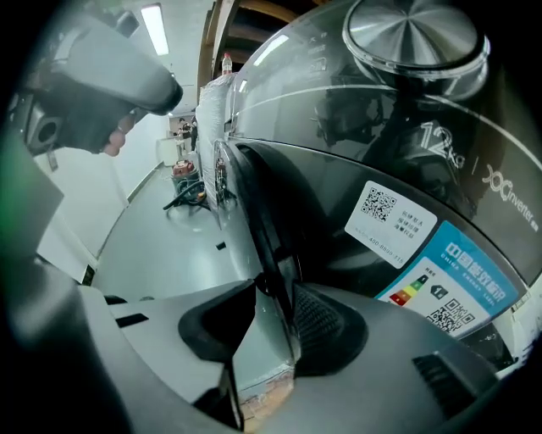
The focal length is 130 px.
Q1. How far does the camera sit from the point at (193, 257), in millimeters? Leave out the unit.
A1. 817

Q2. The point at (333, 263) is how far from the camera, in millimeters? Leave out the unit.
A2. 89

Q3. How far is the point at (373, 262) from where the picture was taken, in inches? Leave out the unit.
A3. 2.4

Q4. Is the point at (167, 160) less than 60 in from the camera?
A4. no

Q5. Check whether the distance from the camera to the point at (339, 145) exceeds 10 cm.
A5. no

